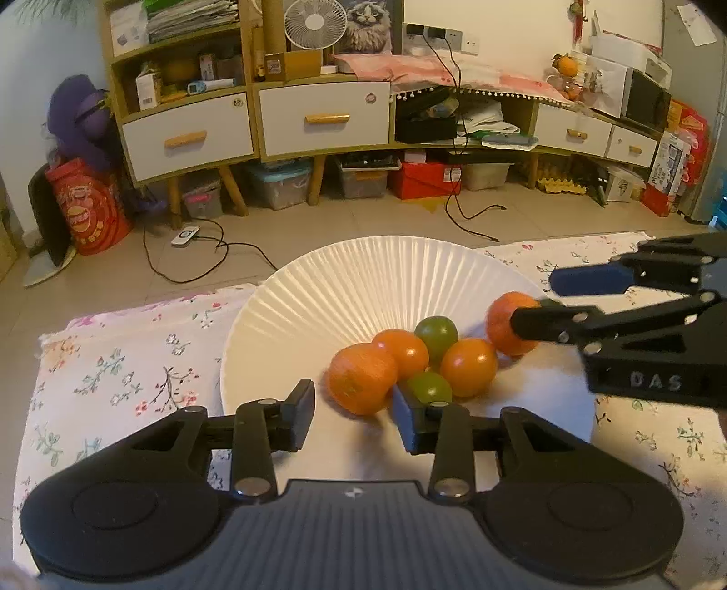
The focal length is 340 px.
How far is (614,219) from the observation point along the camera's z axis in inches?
42.42

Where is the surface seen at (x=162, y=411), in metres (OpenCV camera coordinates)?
(-0.121, 0.064, 0.184)

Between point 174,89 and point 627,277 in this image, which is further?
point 174,89

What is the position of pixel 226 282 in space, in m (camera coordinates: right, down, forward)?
(-0.311, -0.069, 0.787)

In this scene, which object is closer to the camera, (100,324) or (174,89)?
(100,324)

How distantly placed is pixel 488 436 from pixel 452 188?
1131 millimetres

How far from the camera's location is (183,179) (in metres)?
0.89

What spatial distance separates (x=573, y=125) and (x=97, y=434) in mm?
1520

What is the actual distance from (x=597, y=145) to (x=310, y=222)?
124.1cm

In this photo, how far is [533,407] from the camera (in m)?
0.17

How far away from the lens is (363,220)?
985mm

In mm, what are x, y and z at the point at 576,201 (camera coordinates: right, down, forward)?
(956, -467, 1159)

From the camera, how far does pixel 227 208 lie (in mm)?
1015

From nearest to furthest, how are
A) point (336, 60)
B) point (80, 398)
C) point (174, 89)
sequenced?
point (80, 398), point (174, 89), point (336, 60)

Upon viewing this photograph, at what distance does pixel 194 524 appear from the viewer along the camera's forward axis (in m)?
0.04

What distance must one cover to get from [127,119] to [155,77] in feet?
0.45

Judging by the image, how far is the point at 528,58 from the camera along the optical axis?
3.229ft

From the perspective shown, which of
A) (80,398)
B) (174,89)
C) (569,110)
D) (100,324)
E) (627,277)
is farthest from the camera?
(569,110)

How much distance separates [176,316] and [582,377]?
293 millimetres

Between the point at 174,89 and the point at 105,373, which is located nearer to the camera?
the point at 105,373

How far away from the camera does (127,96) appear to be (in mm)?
657

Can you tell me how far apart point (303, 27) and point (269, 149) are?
1.330 ft

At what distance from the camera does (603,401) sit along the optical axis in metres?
0.19
